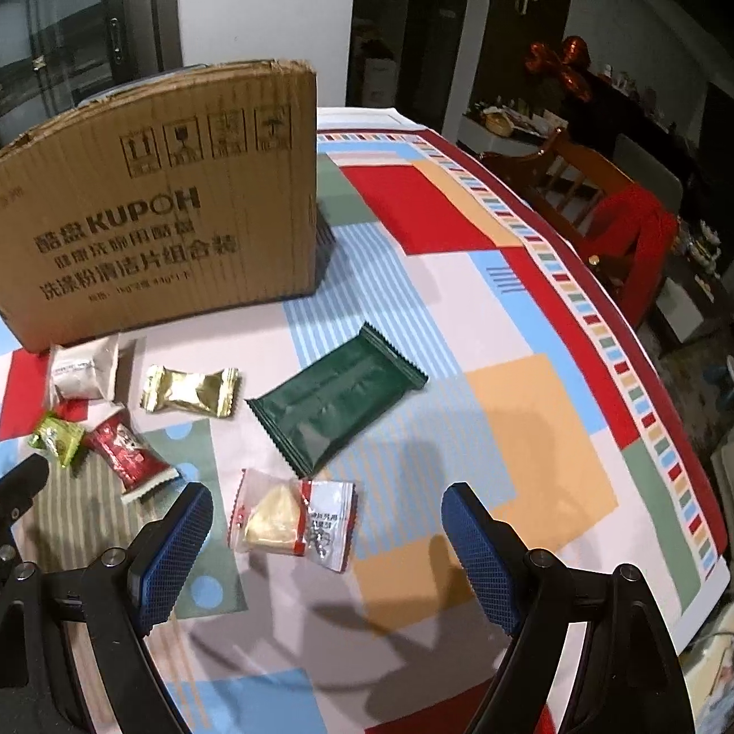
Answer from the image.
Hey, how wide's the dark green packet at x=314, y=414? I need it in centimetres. 4.7 cm
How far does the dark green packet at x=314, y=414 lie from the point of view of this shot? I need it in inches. 7.3 in
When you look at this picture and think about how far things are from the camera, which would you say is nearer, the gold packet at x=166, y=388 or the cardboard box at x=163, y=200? The cardboard box
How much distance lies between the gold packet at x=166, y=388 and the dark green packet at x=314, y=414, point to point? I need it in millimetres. 89 mm
